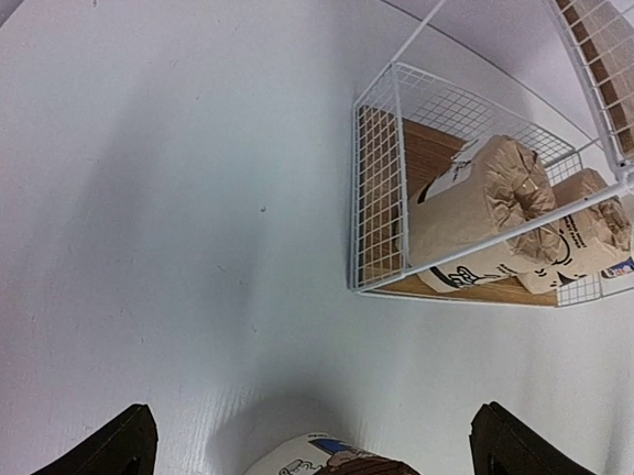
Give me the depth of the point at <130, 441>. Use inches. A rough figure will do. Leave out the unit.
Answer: 3
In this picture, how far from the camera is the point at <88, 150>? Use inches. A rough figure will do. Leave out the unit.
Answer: 11
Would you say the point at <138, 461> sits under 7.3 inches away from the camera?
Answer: yes
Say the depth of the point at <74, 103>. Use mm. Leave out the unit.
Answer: 274
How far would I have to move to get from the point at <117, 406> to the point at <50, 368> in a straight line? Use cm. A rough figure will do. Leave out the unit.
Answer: 6
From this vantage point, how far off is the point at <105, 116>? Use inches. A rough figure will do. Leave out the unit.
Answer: 11
